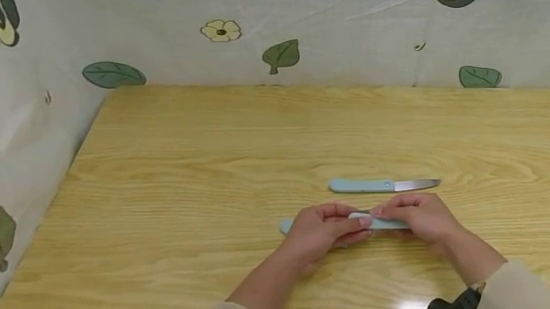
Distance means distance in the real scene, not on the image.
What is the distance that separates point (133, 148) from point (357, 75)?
1.243ft

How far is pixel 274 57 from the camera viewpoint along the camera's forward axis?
76.7 centimetres

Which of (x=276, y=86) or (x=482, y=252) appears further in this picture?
(x=276, y=86)

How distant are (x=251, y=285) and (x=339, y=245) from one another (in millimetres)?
141

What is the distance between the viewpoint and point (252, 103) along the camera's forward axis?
2.686 ft

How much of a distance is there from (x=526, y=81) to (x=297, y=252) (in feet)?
1.738

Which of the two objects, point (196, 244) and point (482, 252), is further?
point (196, 244)

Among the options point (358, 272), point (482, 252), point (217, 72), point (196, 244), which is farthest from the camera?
point (217, 72)

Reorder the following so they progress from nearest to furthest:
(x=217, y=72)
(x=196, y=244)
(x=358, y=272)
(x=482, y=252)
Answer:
(x=482, y=252) → (x=358, y=272) → (x=196, y=244) → (x=217, y=72)

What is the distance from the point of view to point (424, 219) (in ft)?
1.760

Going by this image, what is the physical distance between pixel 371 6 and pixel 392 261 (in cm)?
39.7

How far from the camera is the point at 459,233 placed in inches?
19.81

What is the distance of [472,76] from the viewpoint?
736 millimetres

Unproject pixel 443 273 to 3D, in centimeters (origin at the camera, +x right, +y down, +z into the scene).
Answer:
(22.0, 17.8, 59.1)

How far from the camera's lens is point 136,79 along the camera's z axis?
0.860 m

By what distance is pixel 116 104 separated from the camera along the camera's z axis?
2.794 feet

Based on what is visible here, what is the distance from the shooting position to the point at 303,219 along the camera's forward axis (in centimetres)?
58.8

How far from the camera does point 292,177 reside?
0.720 metres

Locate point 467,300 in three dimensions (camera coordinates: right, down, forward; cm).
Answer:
(20.1, 17.3, 46.7)

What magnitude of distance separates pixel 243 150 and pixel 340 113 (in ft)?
0.560

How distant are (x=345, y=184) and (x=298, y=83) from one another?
0.815ft

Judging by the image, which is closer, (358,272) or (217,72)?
(358,272)

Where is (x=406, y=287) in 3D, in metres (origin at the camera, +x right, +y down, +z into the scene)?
(0.167, 0.191, 0.584)
